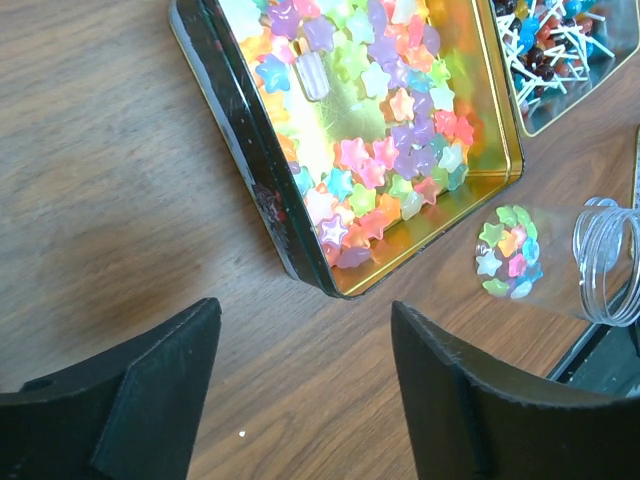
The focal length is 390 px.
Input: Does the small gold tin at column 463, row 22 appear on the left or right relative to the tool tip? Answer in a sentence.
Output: Relative to the gripper, the small gold tin at column 463, row 22 is on the right.
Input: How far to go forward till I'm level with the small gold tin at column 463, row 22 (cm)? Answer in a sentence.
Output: Along the tool axis, the small gold tin at column 463, row 22 sits beyond the tool tip by 19.4 cm.
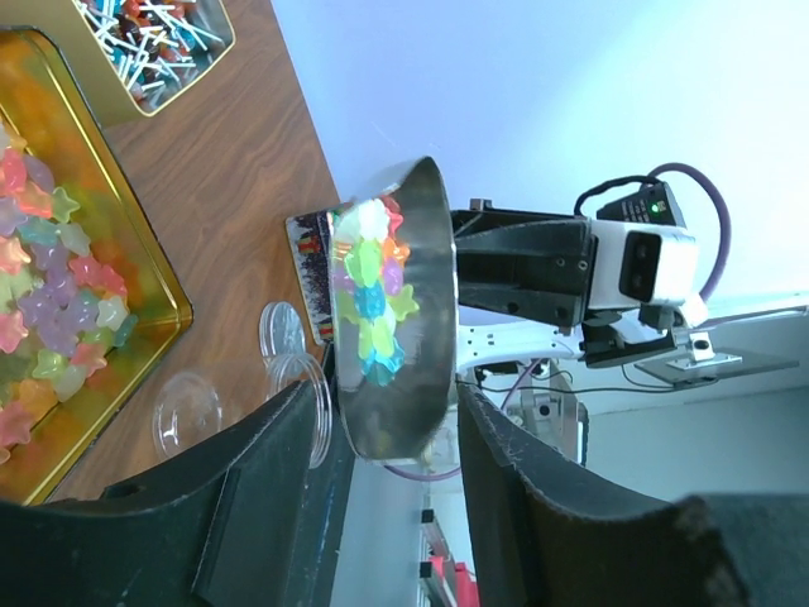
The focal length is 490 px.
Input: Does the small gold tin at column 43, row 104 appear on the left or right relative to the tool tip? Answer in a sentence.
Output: Relative to the gripper, the small gold tin at column 43, row 104 is on the left.
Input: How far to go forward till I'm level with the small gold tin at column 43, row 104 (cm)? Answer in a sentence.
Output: Along the tool axis, the small gold tin at column 43, row 104 sits beyond the tool tip by 16.4 cm.
